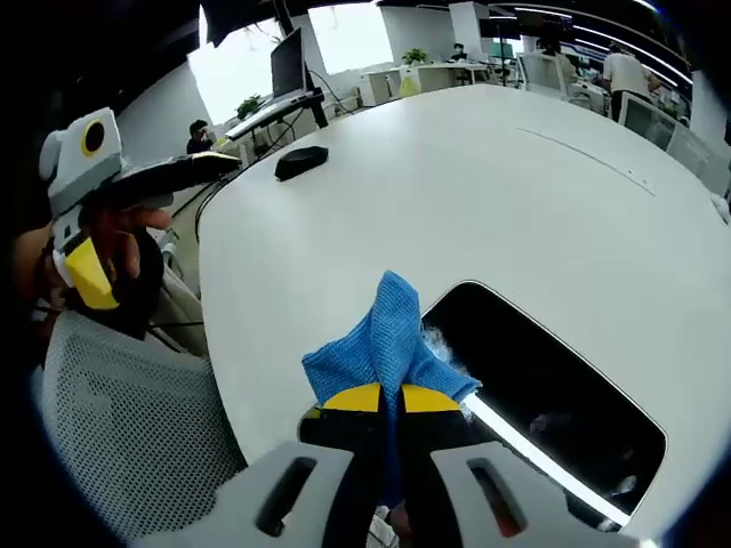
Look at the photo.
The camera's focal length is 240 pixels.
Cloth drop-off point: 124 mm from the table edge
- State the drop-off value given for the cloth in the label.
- The cloth's drop-off point is labelled as 124 mm from the table edge.
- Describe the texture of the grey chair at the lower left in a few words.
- Fine woven mesh
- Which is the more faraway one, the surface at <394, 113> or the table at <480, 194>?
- The surface at <394, 113>
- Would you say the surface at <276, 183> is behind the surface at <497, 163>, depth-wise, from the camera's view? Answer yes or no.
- Yes
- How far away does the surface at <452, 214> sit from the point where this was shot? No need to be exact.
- Roughly 21 cm
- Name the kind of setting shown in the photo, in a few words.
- An office
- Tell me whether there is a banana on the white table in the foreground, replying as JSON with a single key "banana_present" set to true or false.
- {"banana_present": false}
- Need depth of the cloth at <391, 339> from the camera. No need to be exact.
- Roughly 11 cm
